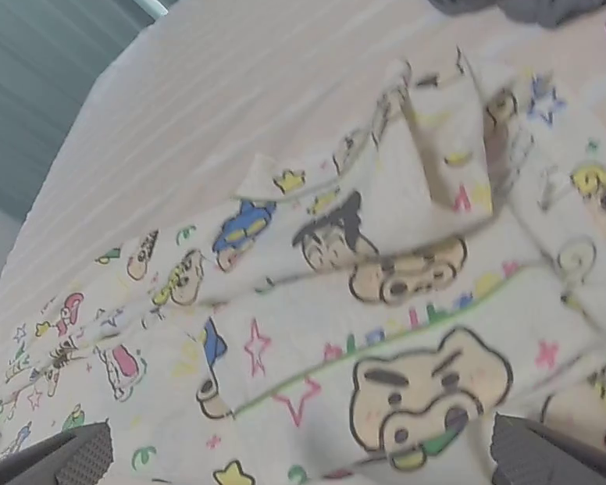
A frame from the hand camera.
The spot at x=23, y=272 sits 64 centimeters from the camera.
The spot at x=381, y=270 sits 16 centimeters from the camera.
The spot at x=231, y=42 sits 54 centimeters from the camera.
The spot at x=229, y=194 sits 32 centimeters from the camera.
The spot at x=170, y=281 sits 26 centimeters from the camera.
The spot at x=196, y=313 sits 22 centimeters from the camera.
